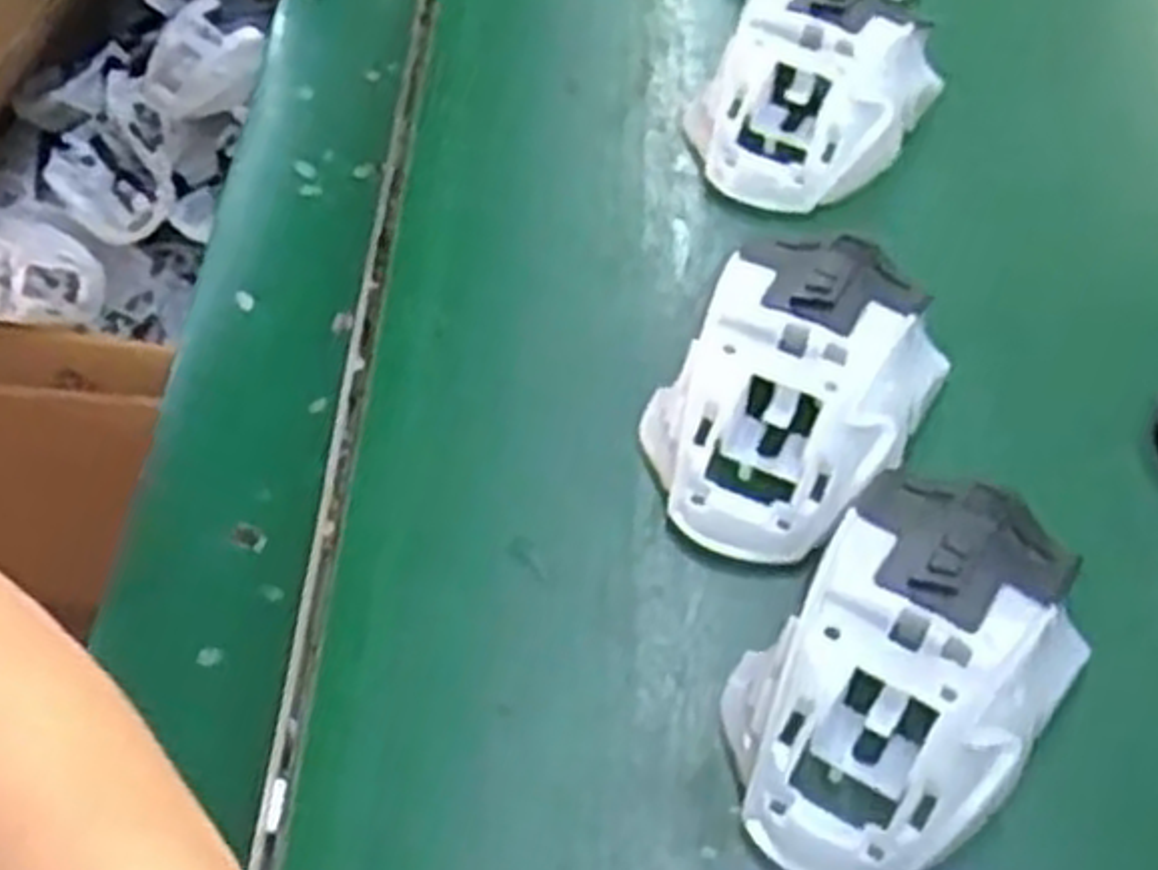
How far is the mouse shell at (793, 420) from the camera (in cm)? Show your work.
Edges: (875, 247), (706, 552)
True span ≈ 9.5 cm
Apparent span = √((875 - 706)² + (552 - 247)²) = 349 px
Focal length ≈ 1430 px
Depth = focal length × true span / apparent span = 1430 × 9.5 / 349 = 38.9 cm
